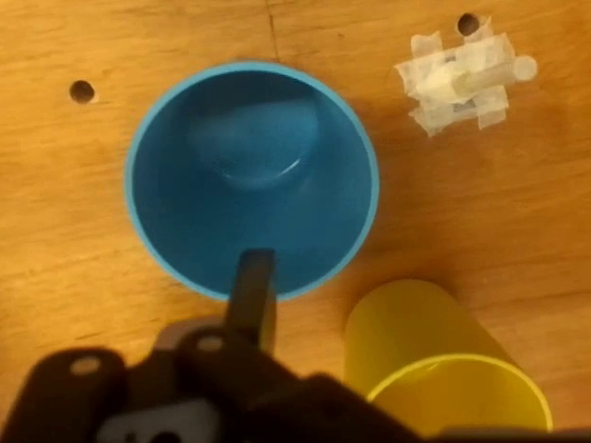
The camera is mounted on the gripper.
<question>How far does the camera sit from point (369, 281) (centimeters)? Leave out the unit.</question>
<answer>32.3</answer>
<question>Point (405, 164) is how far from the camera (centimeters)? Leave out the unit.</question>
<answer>30.3</answer>
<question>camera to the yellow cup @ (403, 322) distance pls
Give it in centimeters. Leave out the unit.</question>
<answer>27.3</answer>
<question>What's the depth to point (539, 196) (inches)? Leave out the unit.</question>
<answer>12.3</answer>
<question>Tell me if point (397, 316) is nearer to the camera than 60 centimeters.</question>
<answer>Yep.</answer>
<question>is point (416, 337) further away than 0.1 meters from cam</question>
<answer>Yep.</answer>
